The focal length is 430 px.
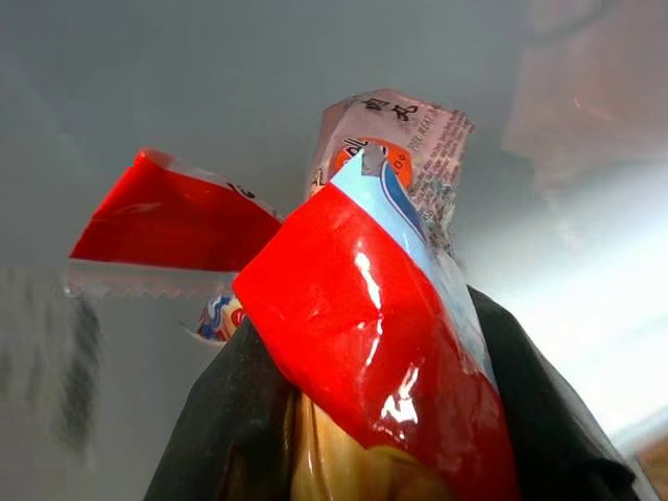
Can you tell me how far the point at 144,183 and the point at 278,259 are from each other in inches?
1.38

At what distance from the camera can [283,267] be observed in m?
0.065

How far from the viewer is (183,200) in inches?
3.42

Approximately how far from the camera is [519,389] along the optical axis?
0.062 m

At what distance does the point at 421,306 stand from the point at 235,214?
0.055 metres

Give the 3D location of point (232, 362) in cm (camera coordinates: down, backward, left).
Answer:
(1.8, -6.5, 1.6)

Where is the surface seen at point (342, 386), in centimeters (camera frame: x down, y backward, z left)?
(1.8, -5.7, -0.1)

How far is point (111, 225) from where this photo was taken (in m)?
0.084

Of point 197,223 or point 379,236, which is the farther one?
point 197,223

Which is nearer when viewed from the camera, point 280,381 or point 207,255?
point 280,381

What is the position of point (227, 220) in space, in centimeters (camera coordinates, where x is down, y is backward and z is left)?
(-0.6, -9.6, 2.5)

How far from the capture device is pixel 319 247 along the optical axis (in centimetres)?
6.3

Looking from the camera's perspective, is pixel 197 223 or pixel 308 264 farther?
pixel 197 223

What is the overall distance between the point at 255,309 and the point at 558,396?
0.154ft

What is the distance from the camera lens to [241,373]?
6.3 centimetres

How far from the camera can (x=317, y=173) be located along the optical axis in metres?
0.096

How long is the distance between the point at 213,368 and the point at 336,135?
6.4 centimetres

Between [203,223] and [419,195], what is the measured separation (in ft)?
0.160

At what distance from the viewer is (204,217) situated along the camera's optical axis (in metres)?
0.092

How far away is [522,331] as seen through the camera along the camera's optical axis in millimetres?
72

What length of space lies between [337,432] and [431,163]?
2.76 inches
